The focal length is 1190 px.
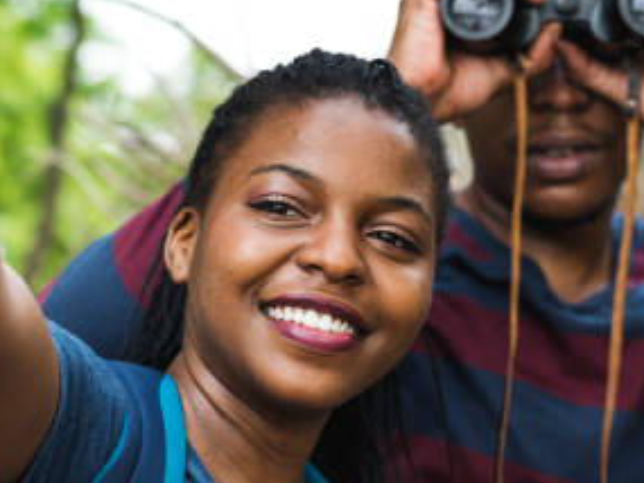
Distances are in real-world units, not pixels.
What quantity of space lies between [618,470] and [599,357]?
19 cm

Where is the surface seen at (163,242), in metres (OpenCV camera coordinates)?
(-0.23, 0.00, 1.70)

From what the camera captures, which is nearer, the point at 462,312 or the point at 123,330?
the point at 123,330

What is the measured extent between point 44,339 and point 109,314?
578 millimetres

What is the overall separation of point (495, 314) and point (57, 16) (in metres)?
11.7

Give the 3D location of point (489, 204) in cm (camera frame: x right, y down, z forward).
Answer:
(30, -7, 216)

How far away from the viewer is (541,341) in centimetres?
206

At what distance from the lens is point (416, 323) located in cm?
146

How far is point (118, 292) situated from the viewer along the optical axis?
1.68 meters

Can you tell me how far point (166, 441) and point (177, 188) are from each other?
61cm

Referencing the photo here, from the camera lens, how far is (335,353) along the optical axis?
1.38 meters

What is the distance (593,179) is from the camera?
6.86 ft

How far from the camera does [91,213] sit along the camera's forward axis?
13.4ft

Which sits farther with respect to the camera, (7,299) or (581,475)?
(581,475)

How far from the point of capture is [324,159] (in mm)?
1412

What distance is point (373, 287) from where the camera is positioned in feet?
4.54

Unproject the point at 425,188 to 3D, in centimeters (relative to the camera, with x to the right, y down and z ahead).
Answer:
(13, -7, 149)

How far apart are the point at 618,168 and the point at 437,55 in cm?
41

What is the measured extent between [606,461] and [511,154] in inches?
21.3

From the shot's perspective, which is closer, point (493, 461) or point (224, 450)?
point (224, 450)

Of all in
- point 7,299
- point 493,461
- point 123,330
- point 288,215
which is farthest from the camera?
point 493,461

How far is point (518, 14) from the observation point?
2.01 metres

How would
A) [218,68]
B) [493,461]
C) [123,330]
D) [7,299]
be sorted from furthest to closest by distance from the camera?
[218,68] > [493,461] > [123,330] > [7,299]
